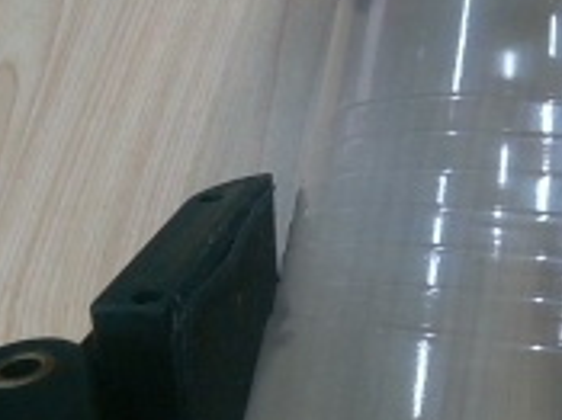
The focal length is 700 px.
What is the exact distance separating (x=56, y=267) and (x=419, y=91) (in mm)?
149

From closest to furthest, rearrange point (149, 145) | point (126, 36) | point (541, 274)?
point (541, 274) < point (149, 145) < point (126, 36)

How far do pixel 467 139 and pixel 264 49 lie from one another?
0.144 meters

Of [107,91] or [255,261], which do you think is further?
[107,91]

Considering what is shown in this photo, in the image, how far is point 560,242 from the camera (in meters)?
0.070

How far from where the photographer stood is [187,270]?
77 mm

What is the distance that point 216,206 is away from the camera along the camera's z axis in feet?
0.307

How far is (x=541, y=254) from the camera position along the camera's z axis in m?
0.070

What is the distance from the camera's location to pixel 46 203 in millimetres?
217

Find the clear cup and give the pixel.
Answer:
[518,219]

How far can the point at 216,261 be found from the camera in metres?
0.081

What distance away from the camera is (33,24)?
0.835ft

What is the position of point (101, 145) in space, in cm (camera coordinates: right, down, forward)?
(-5.1, -1.9, 21.9)

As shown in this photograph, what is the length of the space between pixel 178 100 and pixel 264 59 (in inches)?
1.12

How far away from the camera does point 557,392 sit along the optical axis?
0.215 feet

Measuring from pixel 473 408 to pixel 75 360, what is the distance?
0.129 ft

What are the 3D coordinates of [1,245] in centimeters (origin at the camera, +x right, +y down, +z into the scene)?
(-7.7, 1.0, 21.6)
